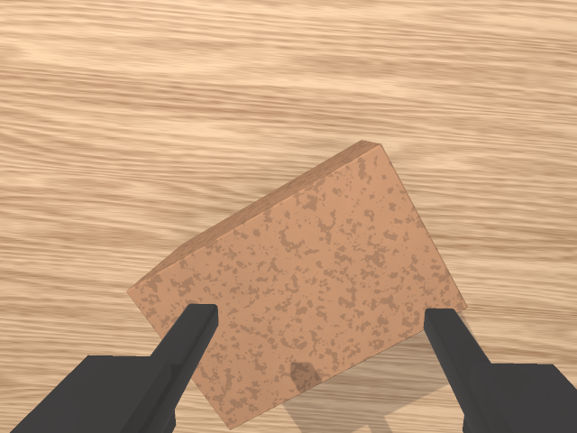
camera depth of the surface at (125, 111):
10.7 inches.
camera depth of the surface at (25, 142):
11.2 inches.
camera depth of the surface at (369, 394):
12.2 inches.
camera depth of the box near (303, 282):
7.8 inches.
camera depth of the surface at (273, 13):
9.9 inches.
